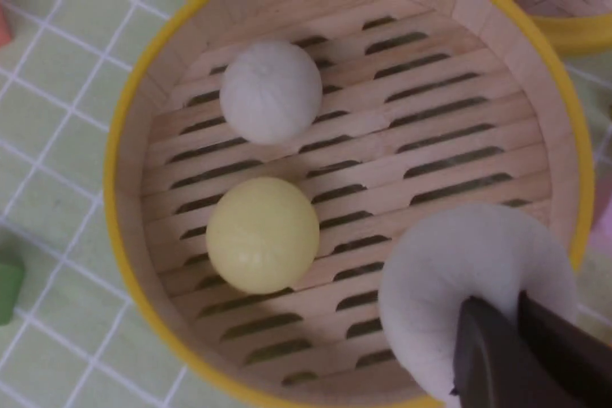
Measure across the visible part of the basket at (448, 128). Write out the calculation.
Physical size ≈ 21.5 cm
Edges: (105, 204), (591, 204)
Size in the image = 591 - 105 = 486 px
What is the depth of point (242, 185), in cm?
24.7
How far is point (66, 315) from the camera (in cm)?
30.1
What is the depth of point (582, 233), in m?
0.216
